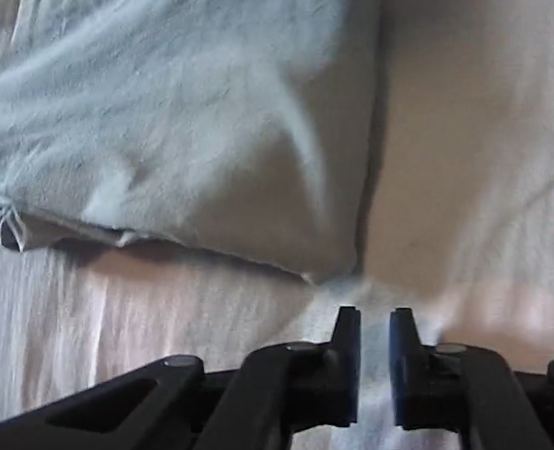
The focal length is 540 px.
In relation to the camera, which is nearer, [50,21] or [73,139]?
[73,139]

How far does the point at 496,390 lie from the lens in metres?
0.077

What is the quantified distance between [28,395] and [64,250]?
79mm

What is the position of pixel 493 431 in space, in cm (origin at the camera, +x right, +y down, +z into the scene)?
(2.7, 2.8, 6.5)

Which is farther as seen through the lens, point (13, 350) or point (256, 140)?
point (13, 350)

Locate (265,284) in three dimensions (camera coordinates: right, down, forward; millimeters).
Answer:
(-4, 22, 202)

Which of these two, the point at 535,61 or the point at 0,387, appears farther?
the point at 0,387

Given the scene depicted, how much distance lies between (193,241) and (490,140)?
10.4 centimetres

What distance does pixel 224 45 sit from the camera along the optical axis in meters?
0.206

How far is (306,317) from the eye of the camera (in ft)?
0.630

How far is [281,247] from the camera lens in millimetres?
179

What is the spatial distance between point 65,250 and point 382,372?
6.52 inches

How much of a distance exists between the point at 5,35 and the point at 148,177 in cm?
18.5

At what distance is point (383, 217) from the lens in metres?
0.185

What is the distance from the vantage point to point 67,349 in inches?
9.75

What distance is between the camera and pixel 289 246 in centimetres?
17.9

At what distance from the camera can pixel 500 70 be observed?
0.175 metres

